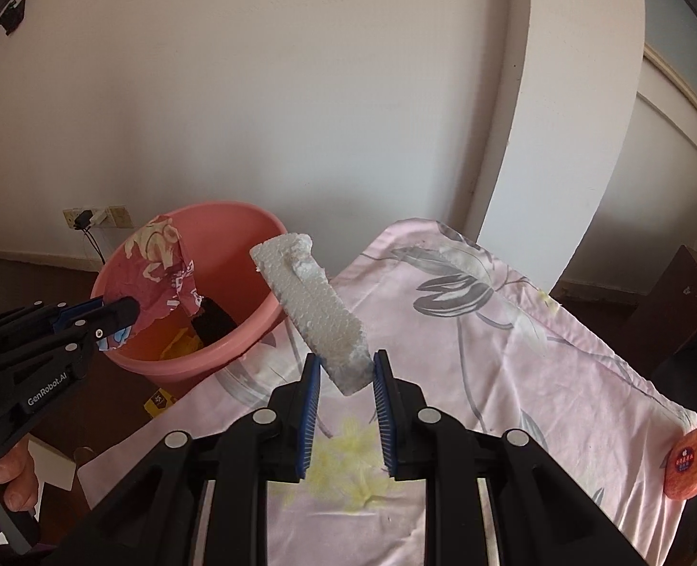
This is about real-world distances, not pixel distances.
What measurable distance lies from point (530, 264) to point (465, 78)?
1.427 feet

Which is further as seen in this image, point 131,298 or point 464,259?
point 464,259

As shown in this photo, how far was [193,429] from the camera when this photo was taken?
0.172 metres

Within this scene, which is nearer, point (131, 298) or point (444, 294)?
point (131, 298)

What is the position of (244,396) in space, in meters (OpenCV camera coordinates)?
(-0.076, 0.083, 0.195)

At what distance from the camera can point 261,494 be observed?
0.053m

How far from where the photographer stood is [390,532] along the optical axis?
0.137 metres

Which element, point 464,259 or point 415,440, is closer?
point 415,440

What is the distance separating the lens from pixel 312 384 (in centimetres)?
9.8

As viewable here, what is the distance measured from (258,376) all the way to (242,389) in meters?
0.016

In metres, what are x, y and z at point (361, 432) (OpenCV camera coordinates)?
(0.009, 0.105, 0.188)

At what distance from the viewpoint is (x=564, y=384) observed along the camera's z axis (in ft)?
0.679

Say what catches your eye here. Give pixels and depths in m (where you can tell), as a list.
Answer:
- bucket [248, 222]: 0.323 m
- white foam strip [315, 309]: 0.136 m
- dark wooden cabinet [680, 299]
- cloth-covered table [488, 343]: 0.240 m
- red apple [691, 462]

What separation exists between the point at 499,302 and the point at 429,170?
417 millimetres

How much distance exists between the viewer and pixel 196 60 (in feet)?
1.399

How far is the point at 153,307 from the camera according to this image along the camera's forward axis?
17.0 cm

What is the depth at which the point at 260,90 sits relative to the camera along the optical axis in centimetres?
48.9

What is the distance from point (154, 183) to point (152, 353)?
581 mm
